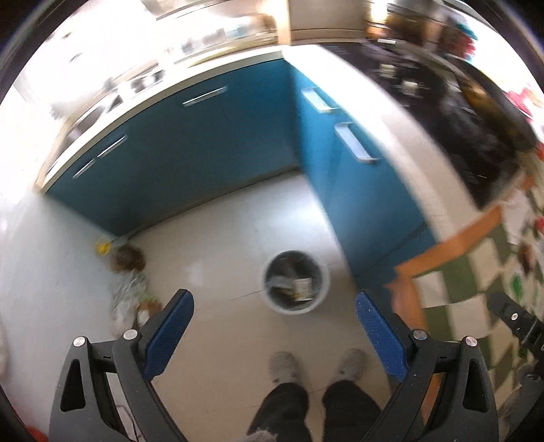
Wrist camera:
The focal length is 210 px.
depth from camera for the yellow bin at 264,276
I'd need a view that shows the yellow bin, and this one doesn't.

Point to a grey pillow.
This image doesn't seem to have a grey pillow in it.

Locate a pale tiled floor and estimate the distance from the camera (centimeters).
221,245, 112 centimetres

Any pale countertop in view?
Yep

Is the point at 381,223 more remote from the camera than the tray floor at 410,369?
I can't tell, because I don't see any tray floor.

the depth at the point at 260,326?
93 centimetres

